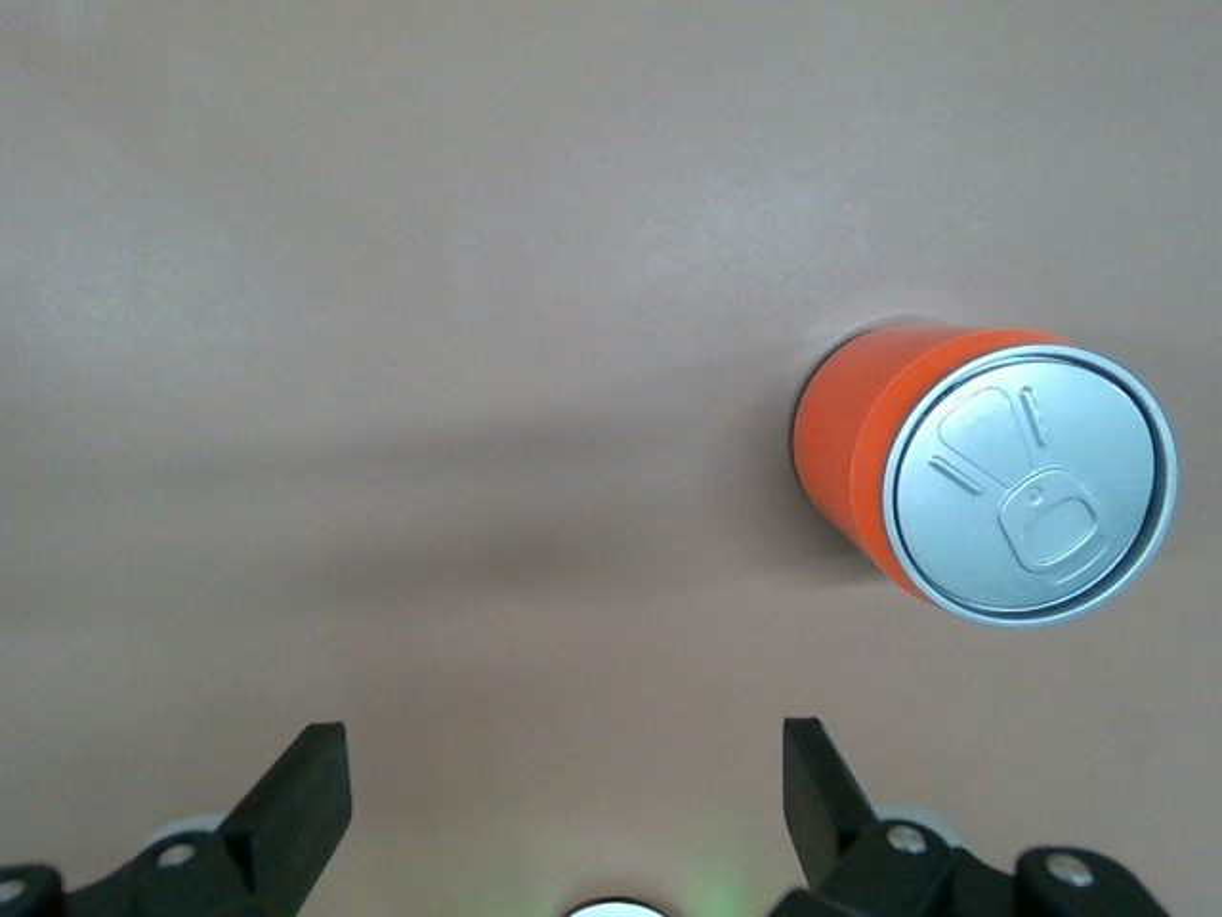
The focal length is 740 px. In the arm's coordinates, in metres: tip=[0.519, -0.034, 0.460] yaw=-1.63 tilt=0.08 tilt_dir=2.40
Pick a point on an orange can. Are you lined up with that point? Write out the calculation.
Orange can: pixel (995, 463)
Going straight down, the gripper lands at: (626, 432)
Offset right in the image ≈ 0.213 m
Offset up in the image ≈ 0.010 m (measured parallel to the ground, though from here the point appears below the landing spot)
Image right, in the arm's axes = (cos(yaw), sin(yaw)) = (cos(-1.63), sin(-1.63)) = (-0.059, -0.998)
Image up, in the arm's axes = (-sin(yaw), cos(yaw)) = (0.998, -0.059)
Move = offset right * image right + offset up * image up = 0.213 * (-0.059, -0.998) + 0.010 * (0.998, -0.059) = (-0.003, -0.213) m
Goal = tip + move = (0.519, -0.034) + (-0.003, -0.213) = (0.516, -0.247) m
Length of the move = sqrt((-0.003)^2 + (-0.213)^2) = 0.213 m
Lined up (within 0.02 m)? 0.213 >= 0.02, so no
